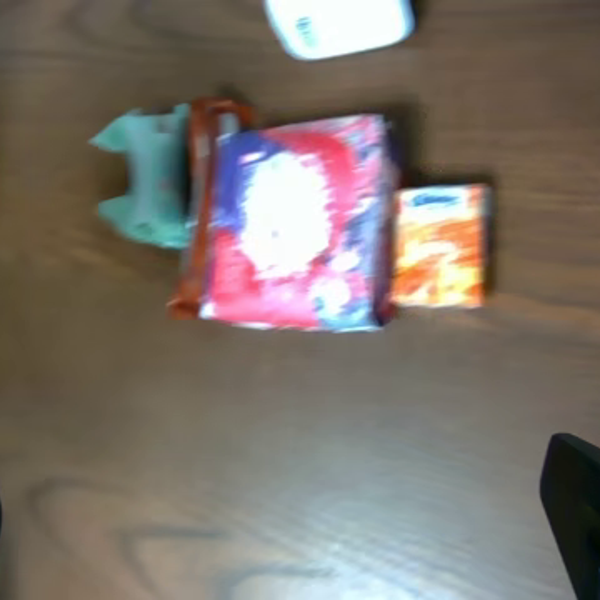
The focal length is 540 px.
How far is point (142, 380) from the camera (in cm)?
45.2
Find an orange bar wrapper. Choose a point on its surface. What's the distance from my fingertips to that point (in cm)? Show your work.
Where the fingertips would meet: pixel (252, 496), depth ≈ 9.5 cm
Orange bar wrapper: pixel (442, 209), depth ≈ 32.2 cm
Ahead = object depth - fingertip depth = 32.2 - 9.5 = 22.7 cm
Right of the fingertips ≈ 11.3 cm
Down from the fingertips ≈ -8.8 cm
Straight-line distance = sqrt(ahead^2 + right^2 + down^2) = sqrt(22.7^2 + 11.3^2 + (-8.8)^2) = 26.8 cm
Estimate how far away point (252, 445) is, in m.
0.398
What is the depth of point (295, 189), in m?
0.338
